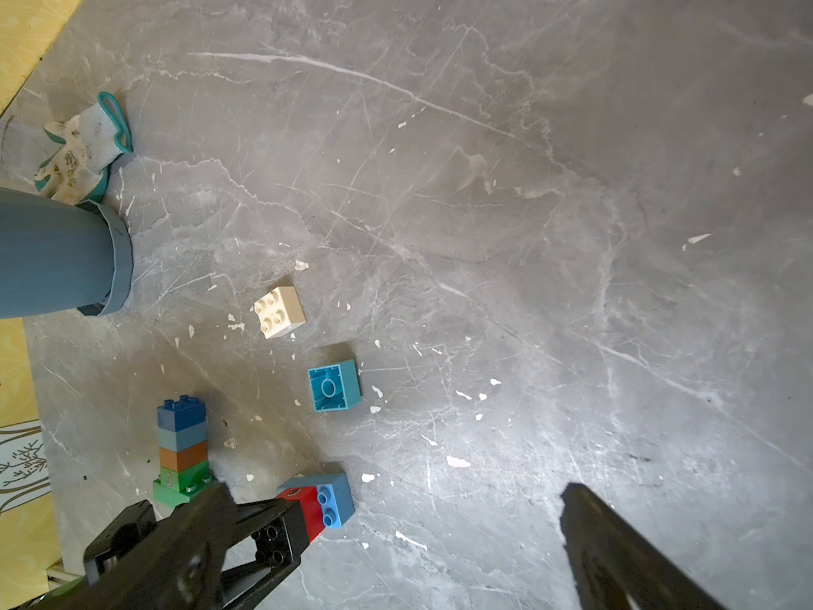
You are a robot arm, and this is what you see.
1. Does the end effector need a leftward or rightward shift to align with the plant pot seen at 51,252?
left
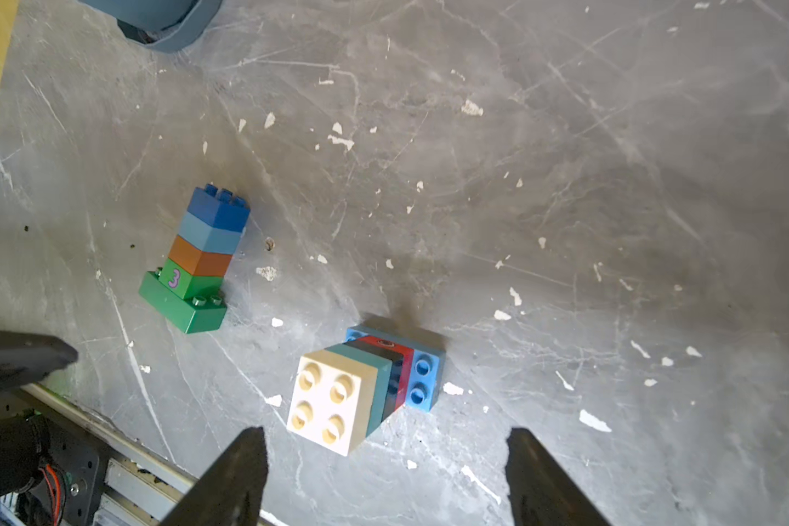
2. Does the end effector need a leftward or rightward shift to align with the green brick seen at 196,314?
left
